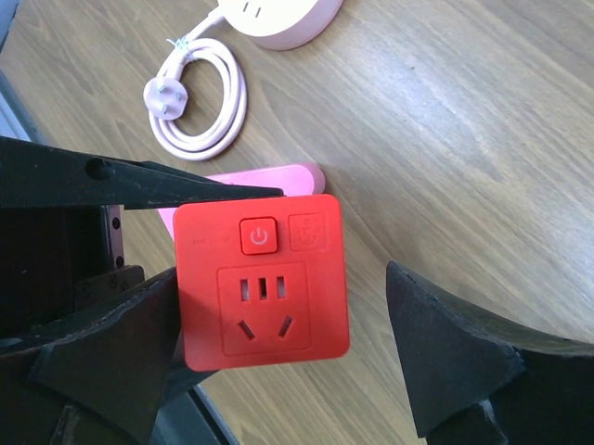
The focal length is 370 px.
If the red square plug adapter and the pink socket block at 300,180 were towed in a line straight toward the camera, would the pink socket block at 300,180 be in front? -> No
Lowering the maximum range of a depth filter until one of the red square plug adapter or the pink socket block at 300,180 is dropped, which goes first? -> The pink socket block
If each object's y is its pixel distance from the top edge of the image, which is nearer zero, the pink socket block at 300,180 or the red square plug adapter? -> The pink socket block
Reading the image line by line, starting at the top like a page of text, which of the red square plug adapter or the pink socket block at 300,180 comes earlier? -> The pink socket block
